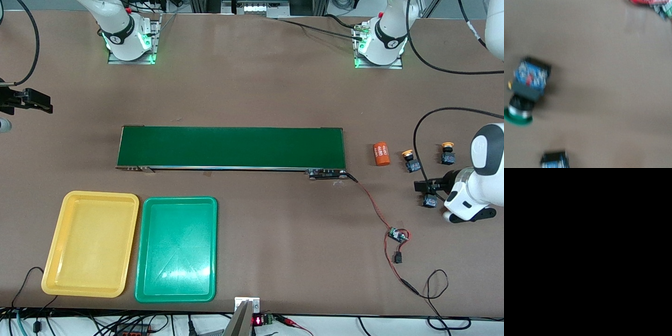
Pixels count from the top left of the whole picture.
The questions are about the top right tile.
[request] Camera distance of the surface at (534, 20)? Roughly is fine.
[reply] Close to 26 centimeters.
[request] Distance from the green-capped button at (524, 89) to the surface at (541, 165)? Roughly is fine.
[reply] Just about 11 centimeters.
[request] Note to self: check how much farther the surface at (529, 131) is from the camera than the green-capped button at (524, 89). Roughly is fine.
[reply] 5 centimeters farther.
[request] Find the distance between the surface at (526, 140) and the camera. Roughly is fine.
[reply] Estimated at 31 centimeters.
